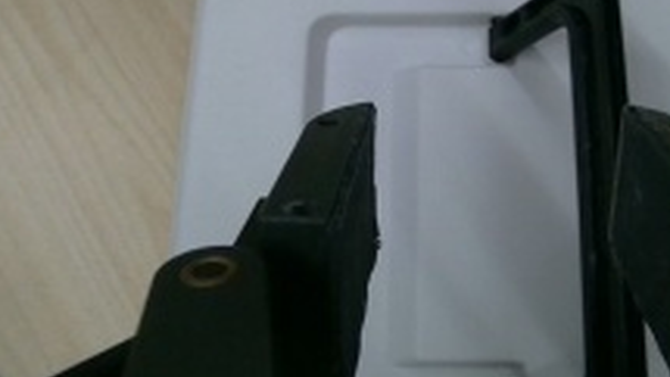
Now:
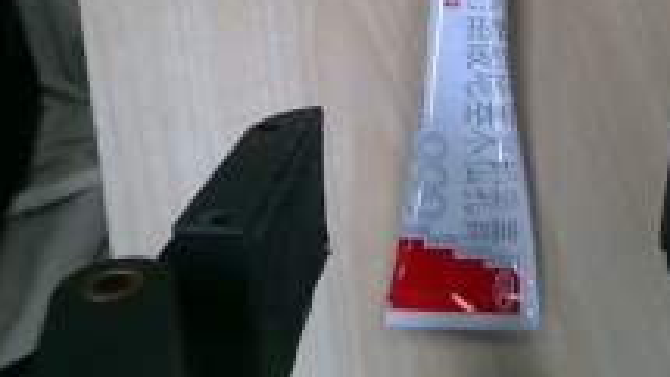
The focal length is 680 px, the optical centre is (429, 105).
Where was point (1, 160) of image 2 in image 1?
out of view
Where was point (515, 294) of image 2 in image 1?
out of view
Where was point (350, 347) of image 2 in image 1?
out of view
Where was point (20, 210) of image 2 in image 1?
out of view
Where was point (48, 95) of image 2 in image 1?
out of view
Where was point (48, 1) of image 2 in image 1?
out of view
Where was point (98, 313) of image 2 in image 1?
on the gripper
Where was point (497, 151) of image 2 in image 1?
out of view
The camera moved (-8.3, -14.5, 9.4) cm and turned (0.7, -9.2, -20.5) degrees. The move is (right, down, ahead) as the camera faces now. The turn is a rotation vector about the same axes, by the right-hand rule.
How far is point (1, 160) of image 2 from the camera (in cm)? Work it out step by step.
Same point in image 1: out of view, so can't triangulate
Depth ~ 24.6 cm
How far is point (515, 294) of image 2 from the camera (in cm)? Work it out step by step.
Same point in image 1: out of view, so can't triangulate
Depth ~ 15.3 cm
